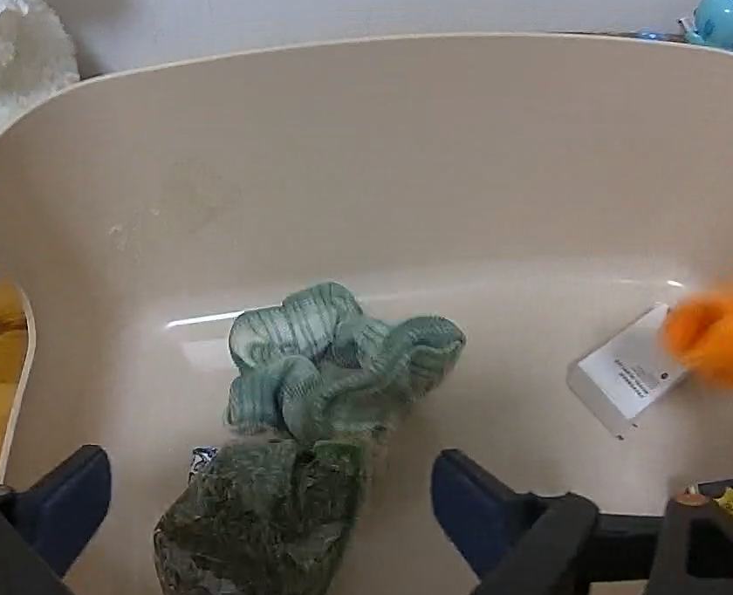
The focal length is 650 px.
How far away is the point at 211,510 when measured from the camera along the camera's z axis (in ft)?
0.546

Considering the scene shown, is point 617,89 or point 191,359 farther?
point 191,359

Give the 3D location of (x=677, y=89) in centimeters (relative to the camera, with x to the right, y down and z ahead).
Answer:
(12.4, -8.0, 22.6)

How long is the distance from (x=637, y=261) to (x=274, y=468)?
0.647 feet

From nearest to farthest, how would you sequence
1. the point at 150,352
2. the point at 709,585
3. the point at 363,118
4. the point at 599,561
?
the point at 709,585, the point at 599,561, the point at 363,118, the point at 150,352

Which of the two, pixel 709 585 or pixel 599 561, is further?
pixel 599 561

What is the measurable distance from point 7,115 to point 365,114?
0.218 m

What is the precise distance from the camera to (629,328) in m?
0.256

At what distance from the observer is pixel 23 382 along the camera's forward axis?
0.186 meters

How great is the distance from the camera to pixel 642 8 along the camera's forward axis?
484 millimetres

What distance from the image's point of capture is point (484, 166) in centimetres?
24.7

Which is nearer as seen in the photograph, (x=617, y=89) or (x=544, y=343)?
(x=617, y=89)

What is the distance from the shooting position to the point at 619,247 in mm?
280

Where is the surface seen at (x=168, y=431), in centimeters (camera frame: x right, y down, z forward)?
(-7.5, 5.2, 24.0)

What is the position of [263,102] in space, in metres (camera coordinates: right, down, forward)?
(-0.034, -0.068, 0.216)

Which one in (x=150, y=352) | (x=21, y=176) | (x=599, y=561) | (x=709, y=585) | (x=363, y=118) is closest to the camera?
(x=709, y=585)

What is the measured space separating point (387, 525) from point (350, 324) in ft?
0.239

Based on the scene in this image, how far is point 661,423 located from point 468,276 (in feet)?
0.343

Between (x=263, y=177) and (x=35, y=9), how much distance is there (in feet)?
0.720

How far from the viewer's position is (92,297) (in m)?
0.236

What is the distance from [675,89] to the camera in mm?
226

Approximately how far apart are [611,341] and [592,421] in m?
0.033

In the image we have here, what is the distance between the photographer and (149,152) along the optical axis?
0.724 feet
